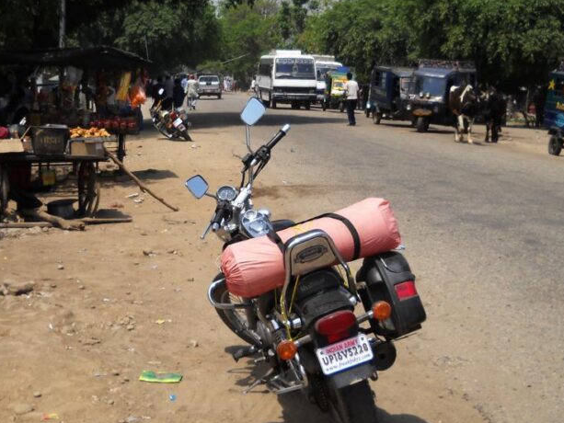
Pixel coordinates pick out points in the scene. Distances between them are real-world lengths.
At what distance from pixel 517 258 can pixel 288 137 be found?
653 inches

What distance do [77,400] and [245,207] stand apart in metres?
1.53

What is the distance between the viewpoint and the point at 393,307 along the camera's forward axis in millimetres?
4980

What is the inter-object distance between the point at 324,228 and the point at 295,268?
0.36 metres

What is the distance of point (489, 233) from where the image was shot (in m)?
10.9

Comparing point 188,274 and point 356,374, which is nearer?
point 356,374

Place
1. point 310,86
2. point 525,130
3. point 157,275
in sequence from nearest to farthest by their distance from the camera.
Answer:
point 157,275 → point 525,130 → point 310,86

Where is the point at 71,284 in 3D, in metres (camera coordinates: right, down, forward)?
(-1.85, 0.64, 8.34)

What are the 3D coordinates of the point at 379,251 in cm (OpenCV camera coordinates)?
(54, 22, 519)

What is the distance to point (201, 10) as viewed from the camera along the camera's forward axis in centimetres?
6962

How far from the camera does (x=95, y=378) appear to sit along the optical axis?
604cm

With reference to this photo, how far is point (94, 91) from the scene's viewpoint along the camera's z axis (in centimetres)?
1841

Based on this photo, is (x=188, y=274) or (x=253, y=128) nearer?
(x=188, y=274)

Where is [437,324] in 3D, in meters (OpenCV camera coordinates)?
(1.21, 0.88, 7.37)

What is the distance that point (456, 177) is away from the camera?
16.3 m

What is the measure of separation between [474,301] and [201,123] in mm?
25606

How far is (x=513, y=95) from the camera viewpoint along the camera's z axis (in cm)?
5110

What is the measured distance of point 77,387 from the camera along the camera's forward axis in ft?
19.2

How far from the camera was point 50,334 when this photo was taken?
680cm

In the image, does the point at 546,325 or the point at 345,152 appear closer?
the point at 546,325

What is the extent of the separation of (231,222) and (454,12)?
3755cm

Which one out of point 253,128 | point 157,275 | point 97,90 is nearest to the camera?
point 157,275

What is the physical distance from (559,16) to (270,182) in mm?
26373
